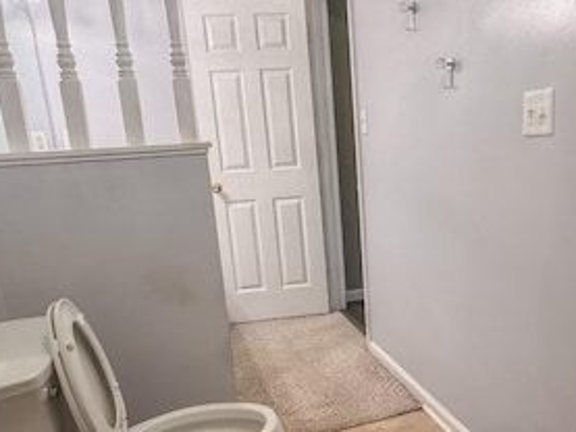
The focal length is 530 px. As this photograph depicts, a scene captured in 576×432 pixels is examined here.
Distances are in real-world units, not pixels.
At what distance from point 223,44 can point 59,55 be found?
5.60 feet

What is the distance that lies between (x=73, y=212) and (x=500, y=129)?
1.29 metres

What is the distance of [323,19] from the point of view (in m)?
3.37

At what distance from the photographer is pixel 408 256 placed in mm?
2284

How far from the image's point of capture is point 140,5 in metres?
3.37

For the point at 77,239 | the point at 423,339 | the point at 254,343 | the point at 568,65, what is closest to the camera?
the point at 568,65

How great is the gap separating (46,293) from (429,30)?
1.53 metres

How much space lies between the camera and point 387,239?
2507 millimetres

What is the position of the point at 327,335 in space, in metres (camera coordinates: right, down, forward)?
(0.26, 0.73, 3.17)

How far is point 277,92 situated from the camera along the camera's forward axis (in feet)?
11.1

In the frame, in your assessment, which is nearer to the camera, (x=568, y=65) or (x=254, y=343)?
(x=568, y=65)

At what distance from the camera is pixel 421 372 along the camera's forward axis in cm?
225

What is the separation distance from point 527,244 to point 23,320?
4.67ft

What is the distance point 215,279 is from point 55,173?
56cm

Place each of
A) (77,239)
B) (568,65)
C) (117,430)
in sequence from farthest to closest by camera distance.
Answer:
1. (77,239)
2. (117,430)
3. (568,65)

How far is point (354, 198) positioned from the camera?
149 inches

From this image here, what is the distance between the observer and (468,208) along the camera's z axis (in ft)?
5.72

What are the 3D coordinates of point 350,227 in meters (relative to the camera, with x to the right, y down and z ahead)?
(0.48, 0.10, 3.81)

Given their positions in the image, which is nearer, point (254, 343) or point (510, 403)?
point (510, 403)

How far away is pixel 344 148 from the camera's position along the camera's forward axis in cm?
369

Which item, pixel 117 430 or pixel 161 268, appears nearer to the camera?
pixel 117 430

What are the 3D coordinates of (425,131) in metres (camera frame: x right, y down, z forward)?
(0.54, -0.31, 2.01)

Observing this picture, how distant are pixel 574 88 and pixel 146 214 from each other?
1285mm
